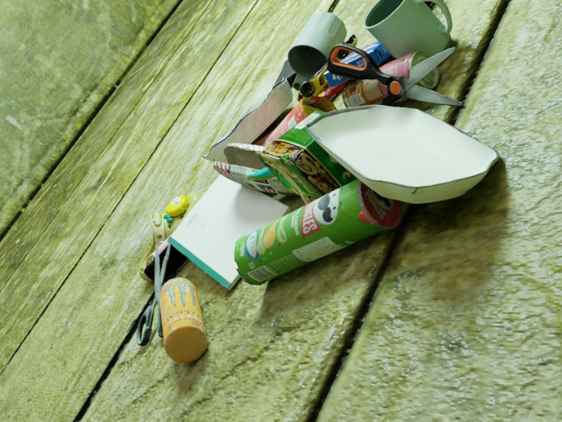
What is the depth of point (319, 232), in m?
0.878
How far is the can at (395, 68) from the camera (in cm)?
104.7
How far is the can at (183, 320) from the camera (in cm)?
104.8
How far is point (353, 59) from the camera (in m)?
1.115
